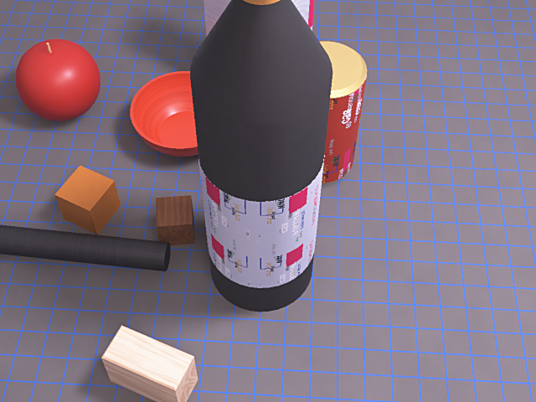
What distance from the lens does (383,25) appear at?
83.9cm

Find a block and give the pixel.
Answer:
[150, 367]

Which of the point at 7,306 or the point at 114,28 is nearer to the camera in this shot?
the point at 7,306

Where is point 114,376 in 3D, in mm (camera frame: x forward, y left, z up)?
(579, 117, -134)

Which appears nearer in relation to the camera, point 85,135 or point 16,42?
point 85,135

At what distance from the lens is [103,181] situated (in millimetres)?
663

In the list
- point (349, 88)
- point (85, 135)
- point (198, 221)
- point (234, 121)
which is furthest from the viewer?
point (85, 135)

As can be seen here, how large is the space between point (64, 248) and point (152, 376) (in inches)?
6.01

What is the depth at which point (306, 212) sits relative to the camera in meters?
0.539

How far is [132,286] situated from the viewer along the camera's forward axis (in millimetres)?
644

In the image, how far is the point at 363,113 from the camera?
2.499 feet

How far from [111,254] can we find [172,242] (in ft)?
0.184

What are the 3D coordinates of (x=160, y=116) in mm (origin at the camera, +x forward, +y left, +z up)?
(748, 106, 83)

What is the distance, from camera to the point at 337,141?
65.9 cm

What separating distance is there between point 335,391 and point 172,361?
0.427 ft

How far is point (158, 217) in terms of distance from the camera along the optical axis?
0.648 m

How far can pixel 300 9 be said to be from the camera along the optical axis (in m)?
0.650

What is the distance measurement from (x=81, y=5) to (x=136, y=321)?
0.407 metres
